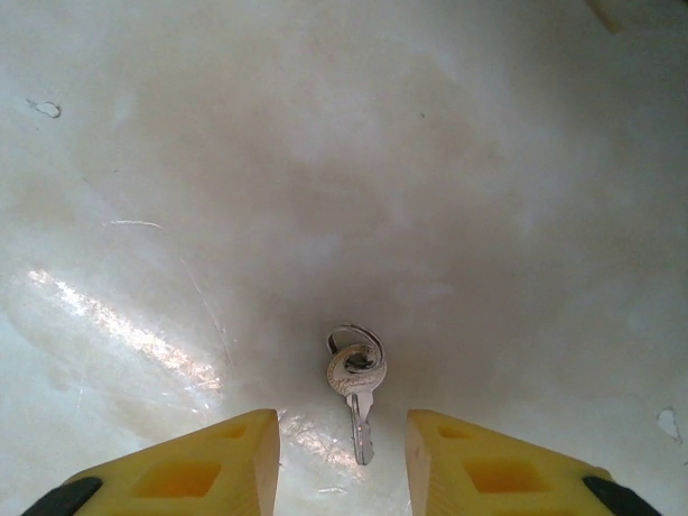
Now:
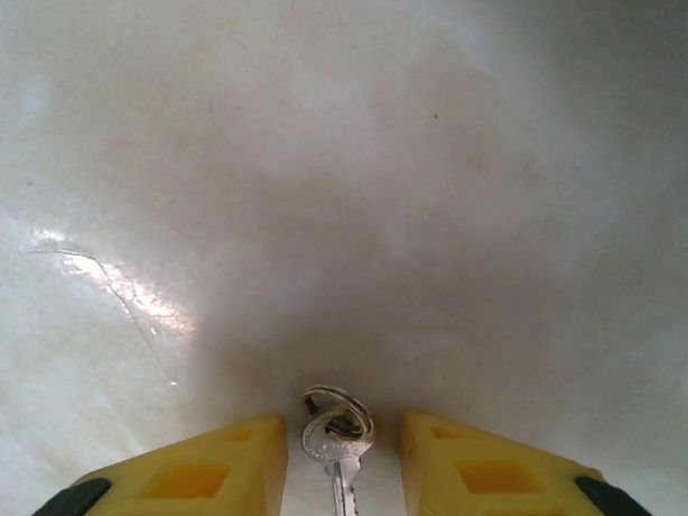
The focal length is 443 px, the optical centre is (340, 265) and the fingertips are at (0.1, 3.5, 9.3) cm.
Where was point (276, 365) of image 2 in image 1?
[304, 314]
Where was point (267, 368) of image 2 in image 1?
[297, 317]
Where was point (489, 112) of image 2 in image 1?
[462, 112]
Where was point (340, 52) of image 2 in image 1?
[351, 70]
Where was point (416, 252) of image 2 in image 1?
[412, 220]
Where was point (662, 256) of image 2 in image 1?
[601, 219]
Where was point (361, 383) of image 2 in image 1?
[373, 326]
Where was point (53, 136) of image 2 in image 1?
[135, 135]
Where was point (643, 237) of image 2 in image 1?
[584, 204]
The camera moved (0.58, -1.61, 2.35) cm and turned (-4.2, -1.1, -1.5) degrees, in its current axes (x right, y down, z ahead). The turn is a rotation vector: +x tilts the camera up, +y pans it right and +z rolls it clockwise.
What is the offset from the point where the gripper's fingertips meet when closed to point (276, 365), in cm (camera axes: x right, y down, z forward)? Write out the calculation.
Same point in image 1: (304, 314)
Lens distortion: small
Corrected for the turn = (304, 314) rotated by (4.2, 1.1, 1.5) degrees = (312, 280)
Parallax in y = 280 − 365 = -85 px
Pixels from centre = 280 − 265 = 15 px
Depth = (focal length × move down − pixels from centre × move ahead) ÷ parallax = (443 × (-1.61) − 15 × 2.35) ÷ (-85) = (-713.23 − 35.25) ÷ (-85) = -748.48 ÷ (-85) = 8.8 cm
Right of the camera = (x − centre x) × depth ÷ focal length = (276 − 340) × 8.8 ÷ 443 = -1.3 cm
Down from the camera = (y − centre y) × depth ÷ focal length = (365 − 265) × 8.8 ÷ 443 = 2.0 cm
From the fingertips = (right, down, depth) − fingertips = (-1.3, 2.0, 8.8) − (0.1, 3.5, 9.3) = (-1.4, -1.5, -0.5) cm
Between the fingers? maybe
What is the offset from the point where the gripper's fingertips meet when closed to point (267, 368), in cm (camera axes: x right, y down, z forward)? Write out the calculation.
Same point in image 1: (297, 317)
Lens distortion: small
Corrected for the turn = (297, 317) rotated by (4.2, 1.1, 1.5) degrees = (305, 283)
Parallax in y = 283 − 368 = -85 px
Pixels from centre = 283 − 265 = 18 px
Depth = (focal length × move down − pixels from centre × move ahead) ÷ parallax = (443 × (-1.61) − 18 × 2.35) ÷ (-85) = (-713.23 − 42.3) ÷ (-85) = -755.53 ÷ (-85) = 8.9 cm
Right of the camera = (x − centre x) × depth ÷ focal length = (267 − 340) × 8.9 ÷ 443 = -1.5 cm
Down from the camera = (y − centre y) × depth ÷ focal length = (368 − 265) × 8.9 ÷ 443 = 2.1 cm
From the fingertips = (right, down, depth) − fingertips = (-1.5, 2.1, 8.9) − (0.1, 3.5, 9.3) = (-1.6, -1.4, -0.4) cm
Between the fingers? maybe
